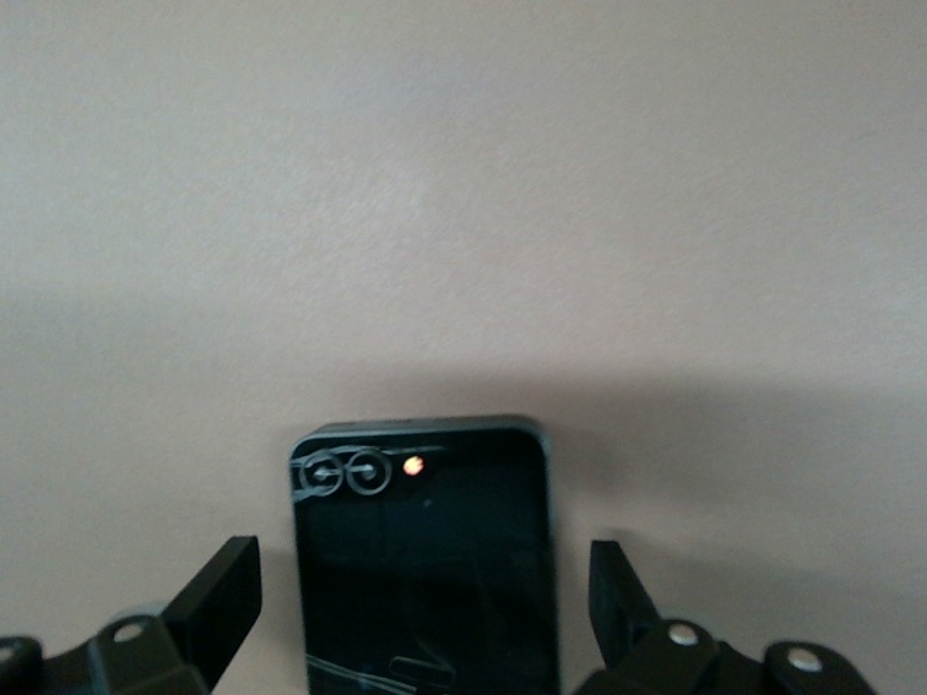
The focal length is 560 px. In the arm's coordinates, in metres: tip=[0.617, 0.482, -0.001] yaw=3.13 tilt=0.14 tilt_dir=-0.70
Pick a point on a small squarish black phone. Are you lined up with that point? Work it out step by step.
Small squarish black phone: at (425, 558)
Where the gripper would land: (430, 553)
Offset right in the image ≈ 0.000 m
Offset up in the image ≈ 0.003 m
Image right, in the arm's axes = (cos(yaw), sin(yaw)) = (cos(3.13), sin(3.13)) = (-1.000, 0.012)
Image up, in the arm's axes = (-sin(yaw), cos(yaw)) = (-0.012, -1.000)
Move = offset right * image right + offset up * image up = 0.000 * (-1.000, 0.012) + 0.003 * (-0.012, -1.000) = (0.000, -0.003) m
Target = tip + move = (0.617, 0.482) + (0.000, -0.003) = (0.617, 0.479) m
Length of the move = sqrt(0.000^2 + (-0.003)^2) = 0.003 m
Lined up (within 0.02 m)? 0.003 < 0.02, so yes
